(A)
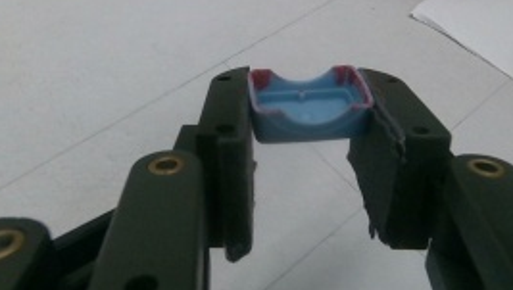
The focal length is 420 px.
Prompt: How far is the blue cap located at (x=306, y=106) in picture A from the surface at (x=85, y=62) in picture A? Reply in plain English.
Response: The distance of the blue cap located at (x=306, y=106) in picture A from the surface at (x=85, y=62) in picture A is about 5.7 in.

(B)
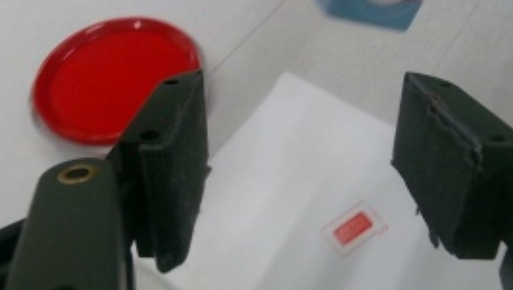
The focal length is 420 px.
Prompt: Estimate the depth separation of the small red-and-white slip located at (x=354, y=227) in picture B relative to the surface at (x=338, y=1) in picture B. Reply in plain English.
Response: The extra depth of the small red-and-white slip located at (x=354, y=227) in picture B over the surface at (x=338, y=1) in picture B is 2.4 in.

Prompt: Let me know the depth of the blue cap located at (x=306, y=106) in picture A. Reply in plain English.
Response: The z-distance from the camera to the blue cap located at (x=306, y=106) in picture A is 3.4 in.

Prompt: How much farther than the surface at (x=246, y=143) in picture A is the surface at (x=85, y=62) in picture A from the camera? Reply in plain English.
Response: The additional distance from the camera to the surface at (x=85, y=62) in picture A, beyond the surface at (x=246, y=143) in picture A, is 4.6 in.

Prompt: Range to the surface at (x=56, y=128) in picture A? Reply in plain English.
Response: The distance from the camera to the surface at (x=56, y=128) in picture A comes out to 6.9 in.

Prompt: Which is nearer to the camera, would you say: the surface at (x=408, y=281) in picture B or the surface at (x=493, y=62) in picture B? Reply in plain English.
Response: Between the surface at (x=408, y=281) in picture B and the surface at (x=493, y=62) in picture B, the one more in the foreground is the surface at (x=408, y=281) in picture B.

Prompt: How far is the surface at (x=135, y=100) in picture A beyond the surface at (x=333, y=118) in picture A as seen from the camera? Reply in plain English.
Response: Along the optical axis, the surface at (x=135, y=100) in picture A is offset behind the surface at (x=333, y=118) in picture A by 3.9 in.

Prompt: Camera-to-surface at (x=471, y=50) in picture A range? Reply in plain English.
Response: In camera coordinates, the surface at (x=471, y=50) in picture A has a depth of 7.8 in.

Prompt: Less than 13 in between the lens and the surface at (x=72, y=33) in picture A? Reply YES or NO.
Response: YES.

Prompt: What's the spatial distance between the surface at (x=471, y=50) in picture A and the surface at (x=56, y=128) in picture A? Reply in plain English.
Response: The actual distance between the surface at (x=471, y=50) in picture A and the surface at (x=56, y=128) in picture A is close to 7.6 in.

